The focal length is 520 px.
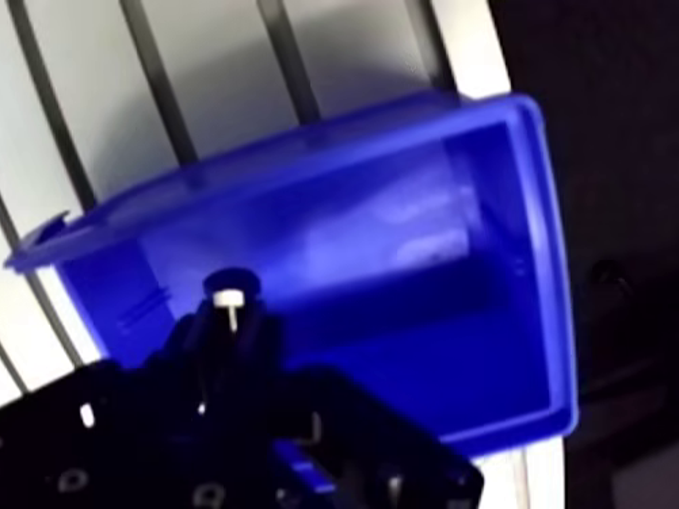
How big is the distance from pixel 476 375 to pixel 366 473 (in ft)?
0.282

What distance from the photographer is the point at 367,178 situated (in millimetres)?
190

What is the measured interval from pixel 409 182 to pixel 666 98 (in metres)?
1.126

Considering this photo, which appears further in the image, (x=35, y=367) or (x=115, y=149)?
(x=35, y=367)

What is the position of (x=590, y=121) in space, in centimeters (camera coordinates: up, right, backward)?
(29.6, 55.2, -102.2)

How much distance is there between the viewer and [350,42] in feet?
0.570

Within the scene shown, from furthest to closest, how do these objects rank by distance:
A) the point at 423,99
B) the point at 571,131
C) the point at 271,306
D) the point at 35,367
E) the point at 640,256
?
the point at 640,256, the point at 571,131, the point at 35,367, the point at 271,306, the point at 423,99

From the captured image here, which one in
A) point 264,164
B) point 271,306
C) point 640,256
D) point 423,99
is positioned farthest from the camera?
point 640,256

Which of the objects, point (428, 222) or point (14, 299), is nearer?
point (428, 222)

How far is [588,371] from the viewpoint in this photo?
1273mm

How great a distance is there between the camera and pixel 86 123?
18.7 centimetres

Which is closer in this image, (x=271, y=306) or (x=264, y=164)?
(x=264, y=164)

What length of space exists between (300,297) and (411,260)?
0.154ft

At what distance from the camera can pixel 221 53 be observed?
0.578 feet

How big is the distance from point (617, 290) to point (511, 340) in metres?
1.187

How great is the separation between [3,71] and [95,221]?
103 mm

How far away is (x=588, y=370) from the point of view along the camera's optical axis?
4.170 feet

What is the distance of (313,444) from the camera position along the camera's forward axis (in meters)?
0.115

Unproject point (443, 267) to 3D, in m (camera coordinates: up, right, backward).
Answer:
(-0.005, 0.041, -0.203)

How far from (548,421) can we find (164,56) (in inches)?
7.23

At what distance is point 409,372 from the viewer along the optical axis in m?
0.186

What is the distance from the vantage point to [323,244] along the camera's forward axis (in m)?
0.202

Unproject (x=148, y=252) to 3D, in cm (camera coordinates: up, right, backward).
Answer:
(0.1, -7.9, -20.5)
